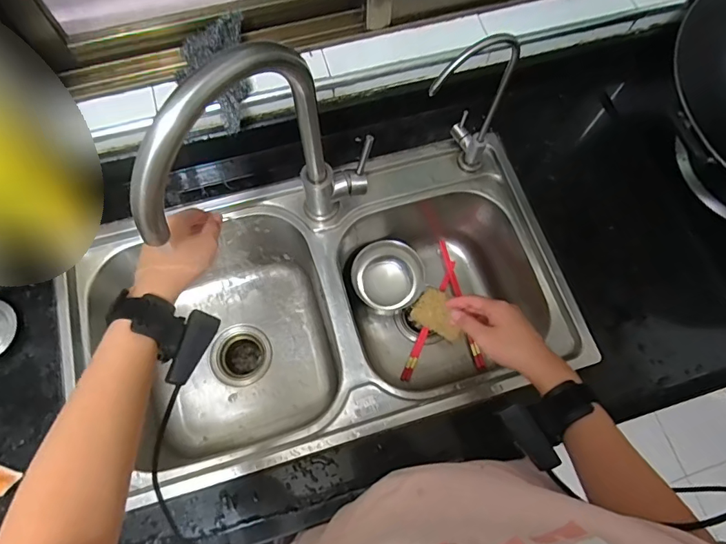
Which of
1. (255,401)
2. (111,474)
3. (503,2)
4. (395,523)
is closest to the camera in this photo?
(111,474)

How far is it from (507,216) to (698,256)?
0.269 metres

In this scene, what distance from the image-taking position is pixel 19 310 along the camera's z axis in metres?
0.622

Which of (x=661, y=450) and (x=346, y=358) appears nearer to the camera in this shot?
(x=346, y=358)

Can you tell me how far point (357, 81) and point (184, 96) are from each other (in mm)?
398

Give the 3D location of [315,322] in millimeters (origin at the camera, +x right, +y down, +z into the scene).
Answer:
(-86, 93, 832)

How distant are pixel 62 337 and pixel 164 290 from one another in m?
0.327

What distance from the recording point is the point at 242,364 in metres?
0.864

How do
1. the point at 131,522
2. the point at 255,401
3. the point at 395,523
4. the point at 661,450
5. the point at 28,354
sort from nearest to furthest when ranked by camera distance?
the point at 395,523, the point at 131,522, the point at 28,354, the point at 255,401, the point at 661,450

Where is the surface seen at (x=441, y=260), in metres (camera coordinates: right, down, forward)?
(0.151, -0.022, 0.877)

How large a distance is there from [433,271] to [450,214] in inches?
4.52

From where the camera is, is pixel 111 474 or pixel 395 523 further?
pixel 395 523

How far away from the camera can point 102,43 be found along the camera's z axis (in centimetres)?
63.5

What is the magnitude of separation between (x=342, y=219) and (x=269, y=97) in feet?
0.669

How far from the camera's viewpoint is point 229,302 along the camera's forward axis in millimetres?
847

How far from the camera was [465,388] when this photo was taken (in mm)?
618

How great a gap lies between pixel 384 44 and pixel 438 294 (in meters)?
0.413

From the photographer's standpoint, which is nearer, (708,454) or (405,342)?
(405,342)

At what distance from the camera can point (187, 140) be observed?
0.653 meters

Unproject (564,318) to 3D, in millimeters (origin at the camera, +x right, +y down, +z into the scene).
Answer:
(290, 66, 654)

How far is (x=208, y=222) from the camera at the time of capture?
491mm

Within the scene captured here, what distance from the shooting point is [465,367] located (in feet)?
2.672

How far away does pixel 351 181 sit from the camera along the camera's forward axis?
644mm
